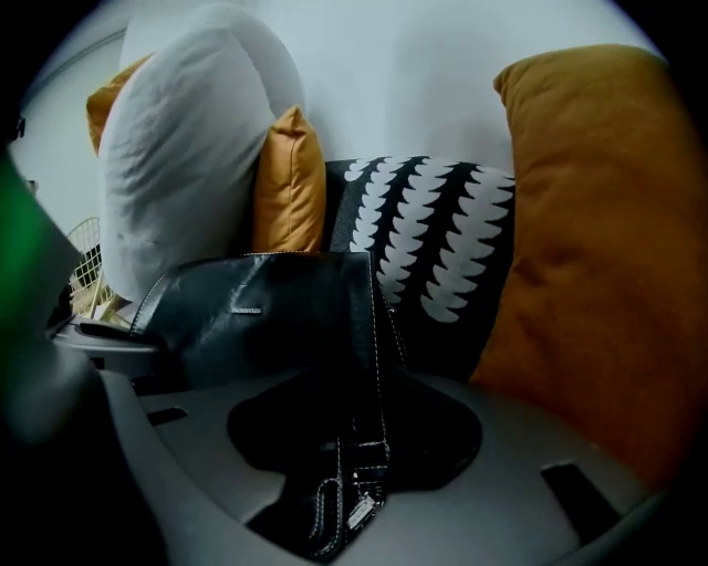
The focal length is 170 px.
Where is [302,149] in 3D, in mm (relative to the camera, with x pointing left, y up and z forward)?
(66, 171, 175)

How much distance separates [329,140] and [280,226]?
0.253 meters

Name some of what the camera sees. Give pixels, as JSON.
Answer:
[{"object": "stitched strap", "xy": [361, 459]}]

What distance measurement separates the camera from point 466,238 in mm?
131

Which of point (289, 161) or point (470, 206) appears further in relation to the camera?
point (289, 161)

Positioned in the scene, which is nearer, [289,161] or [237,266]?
[237,266]

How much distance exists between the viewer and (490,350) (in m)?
0.065

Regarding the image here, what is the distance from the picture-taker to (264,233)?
0.239 metres

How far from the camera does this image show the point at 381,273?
20.9cm

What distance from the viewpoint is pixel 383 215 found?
0.642ft

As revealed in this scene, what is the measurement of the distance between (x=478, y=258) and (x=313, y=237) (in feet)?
0.737

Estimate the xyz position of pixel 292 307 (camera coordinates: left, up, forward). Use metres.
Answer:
(0.045, -0.018, 0.118)

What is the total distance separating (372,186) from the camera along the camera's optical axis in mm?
206

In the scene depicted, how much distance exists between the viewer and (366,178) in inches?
8.43

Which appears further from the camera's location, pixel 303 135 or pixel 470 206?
pixel 303 135

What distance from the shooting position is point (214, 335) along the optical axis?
0.374 ft

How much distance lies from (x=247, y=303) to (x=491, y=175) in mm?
244

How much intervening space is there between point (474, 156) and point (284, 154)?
0.230 meters
